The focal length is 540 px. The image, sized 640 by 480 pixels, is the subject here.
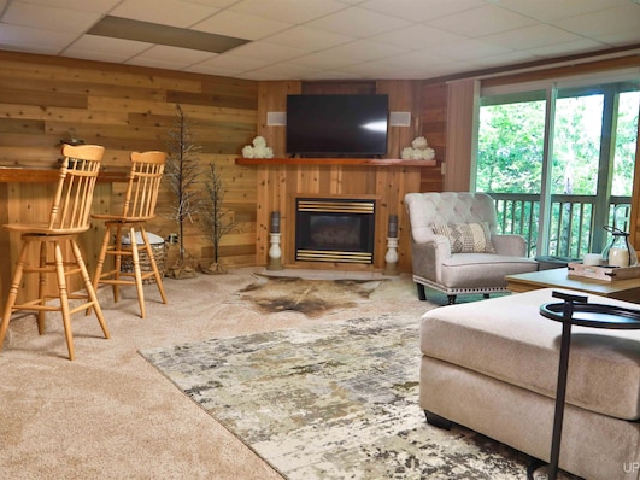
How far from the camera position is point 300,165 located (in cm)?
615

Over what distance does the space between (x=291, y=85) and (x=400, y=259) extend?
91.8 inches

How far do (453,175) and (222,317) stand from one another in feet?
10.0

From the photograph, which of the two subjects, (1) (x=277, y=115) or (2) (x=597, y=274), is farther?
(1) (x=277, y=115)

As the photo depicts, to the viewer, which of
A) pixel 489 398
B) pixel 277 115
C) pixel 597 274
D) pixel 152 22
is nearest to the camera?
pixel 489 398

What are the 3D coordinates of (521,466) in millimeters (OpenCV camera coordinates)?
(684, 769, 1853)

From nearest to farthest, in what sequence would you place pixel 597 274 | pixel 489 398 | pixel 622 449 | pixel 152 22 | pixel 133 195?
pixel 622 449 → pixel 489 398 → pixel 597 274 → pixel 152 22 → pixel 133 195

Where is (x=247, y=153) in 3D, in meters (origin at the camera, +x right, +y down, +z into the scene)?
(-0.81, -0.96, 6.00)

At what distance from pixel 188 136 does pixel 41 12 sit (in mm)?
2193

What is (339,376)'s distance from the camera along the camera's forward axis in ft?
8.74

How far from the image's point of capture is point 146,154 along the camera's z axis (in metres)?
3.72

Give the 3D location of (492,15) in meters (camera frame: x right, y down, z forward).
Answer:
(1.15, -1.50, 3.64)

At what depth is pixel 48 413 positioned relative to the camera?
2.17 m

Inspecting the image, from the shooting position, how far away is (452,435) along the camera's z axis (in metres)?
2.07

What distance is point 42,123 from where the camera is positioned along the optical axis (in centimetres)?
496

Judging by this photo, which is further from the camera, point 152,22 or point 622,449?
point 152,22

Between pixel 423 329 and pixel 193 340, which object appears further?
pixel 193 340

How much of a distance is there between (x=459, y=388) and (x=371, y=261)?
13.6ft

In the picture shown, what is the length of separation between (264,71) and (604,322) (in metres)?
4.77

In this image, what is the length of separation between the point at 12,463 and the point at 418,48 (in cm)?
411

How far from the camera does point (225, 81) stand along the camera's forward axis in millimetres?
5977

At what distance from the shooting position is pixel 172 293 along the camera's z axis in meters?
4.63

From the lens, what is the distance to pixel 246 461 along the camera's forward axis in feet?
6.03
